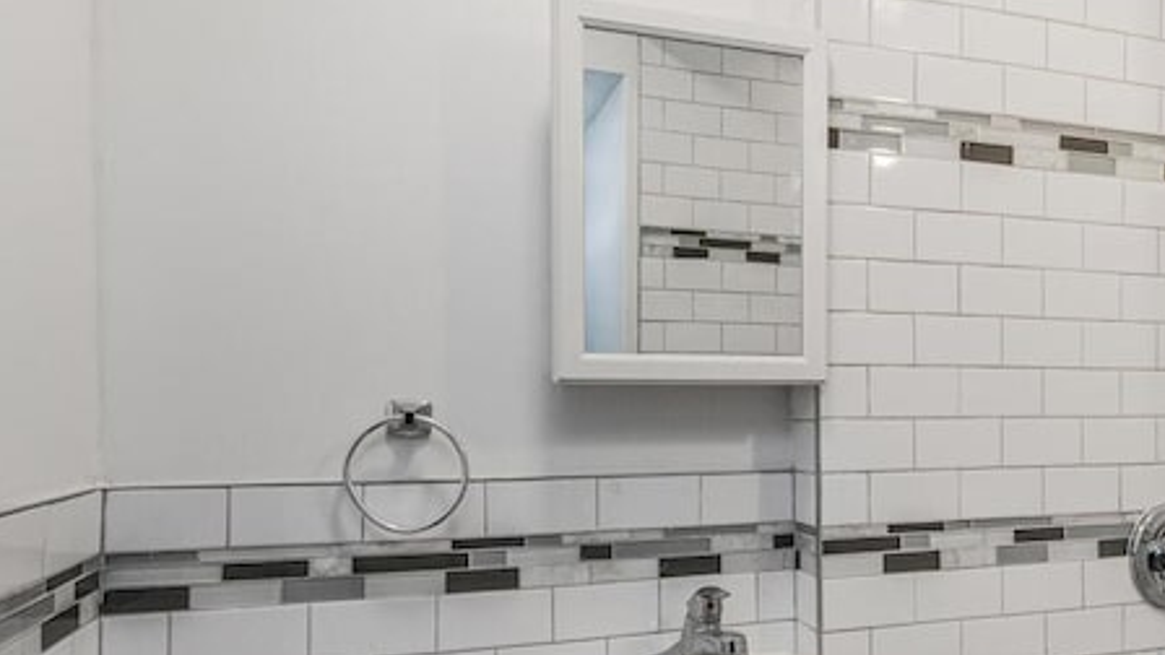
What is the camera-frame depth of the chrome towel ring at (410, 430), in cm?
129.2
